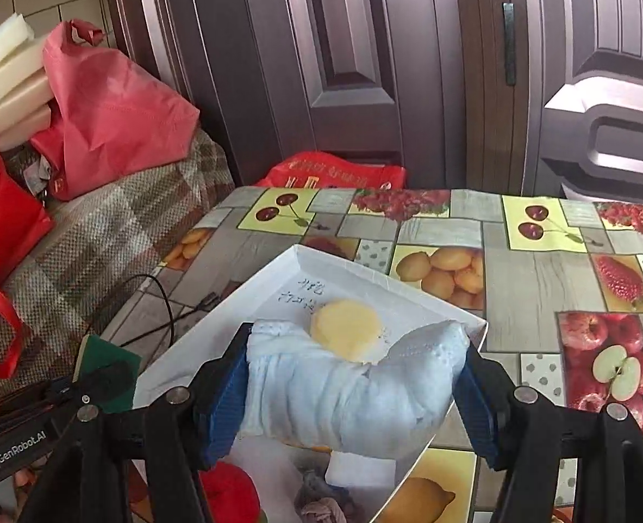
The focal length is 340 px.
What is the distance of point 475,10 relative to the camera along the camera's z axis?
38.0 cm

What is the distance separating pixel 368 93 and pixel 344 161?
0.619ft

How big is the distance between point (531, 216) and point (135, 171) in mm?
663

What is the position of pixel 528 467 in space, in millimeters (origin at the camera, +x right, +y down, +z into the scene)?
(39, 41, 47)

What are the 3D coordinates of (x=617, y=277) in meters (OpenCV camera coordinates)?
(0.382, 0.028, 0.308)

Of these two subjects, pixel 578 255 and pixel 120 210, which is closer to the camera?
pixel 578 255

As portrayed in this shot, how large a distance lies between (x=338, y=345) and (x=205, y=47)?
25.26 inches

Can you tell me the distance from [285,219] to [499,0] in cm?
50.8

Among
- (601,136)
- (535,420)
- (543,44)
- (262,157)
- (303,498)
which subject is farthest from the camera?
(262,157)

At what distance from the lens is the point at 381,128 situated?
2.396ft

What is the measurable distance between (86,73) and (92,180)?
0.19 metres

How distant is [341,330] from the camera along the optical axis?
32.7cm

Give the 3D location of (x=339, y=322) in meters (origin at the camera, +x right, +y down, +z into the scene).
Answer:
(0.018, 0.062, 0.333)

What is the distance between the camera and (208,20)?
0.55m

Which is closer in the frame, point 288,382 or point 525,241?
point 288,382

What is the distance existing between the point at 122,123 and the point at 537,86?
79.1 cm

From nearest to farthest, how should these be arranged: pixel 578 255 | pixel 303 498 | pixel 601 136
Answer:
pixel 303 498
pixel 578 255
pixel 601 136

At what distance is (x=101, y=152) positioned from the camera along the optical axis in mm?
453

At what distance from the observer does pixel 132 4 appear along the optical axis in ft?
1.66

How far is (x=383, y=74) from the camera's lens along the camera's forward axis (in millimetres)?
641

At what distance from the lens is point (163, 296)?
0.45m

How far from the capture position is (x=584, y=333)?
275 mm

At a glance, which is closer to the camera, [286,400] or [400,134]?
[286,400]
